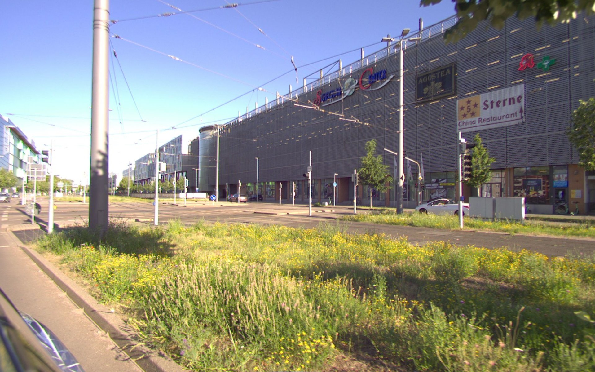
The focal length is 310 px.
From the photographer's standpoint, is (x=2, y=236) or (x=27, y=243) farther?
(x=2, y=236)

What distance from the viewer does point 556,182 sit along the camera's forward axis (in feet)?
98.4

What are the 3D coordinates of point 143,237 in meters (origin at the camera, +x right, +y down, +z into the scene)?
(-5.17, 1.77, 10.68)

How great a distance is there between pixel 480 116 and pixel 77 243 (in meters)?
39.4

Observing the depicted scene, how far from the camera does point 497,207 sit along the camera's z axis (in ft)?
51.6

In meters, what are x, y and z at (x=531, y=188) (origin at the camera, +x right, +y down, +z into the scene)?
(24.38, 0.40, 31.68)

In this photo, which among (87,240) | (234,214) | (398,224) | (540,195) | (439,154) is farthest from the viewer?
(439,154)

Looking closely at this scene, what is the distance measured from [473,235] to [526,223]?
3851 millimetres

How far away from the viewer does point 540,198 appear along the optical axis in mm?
31020

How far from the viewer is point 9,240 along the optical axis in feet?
34.1

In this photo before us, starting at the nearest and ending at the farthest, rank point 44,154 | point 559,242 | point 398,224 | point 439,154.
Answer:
point 559,242, point 44,154, point 398,224, point 439,154

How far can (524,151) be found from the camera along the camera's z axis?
31.7 m

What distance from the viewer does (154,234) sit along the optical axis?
10288 mm

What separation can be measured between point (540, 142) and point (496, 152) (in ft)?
13.1

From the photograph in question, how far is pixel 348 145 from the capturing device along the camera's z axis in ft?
175

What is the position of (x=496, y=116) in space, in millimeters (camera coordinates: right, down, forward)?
(22320, -7256, 33872)

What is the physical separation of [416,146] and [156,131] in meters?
36.2

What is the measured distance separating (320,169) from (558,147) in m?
36.1

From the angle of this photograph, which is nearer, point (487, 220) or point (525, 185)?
point (487, 220)

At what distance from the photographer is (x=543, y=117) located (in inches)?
1201

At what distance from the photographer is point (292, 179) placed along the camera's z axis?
66.9 meters

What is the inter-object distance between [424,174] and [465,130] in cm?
681

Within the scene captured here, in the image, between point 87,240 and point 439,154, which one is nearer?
point 87,240
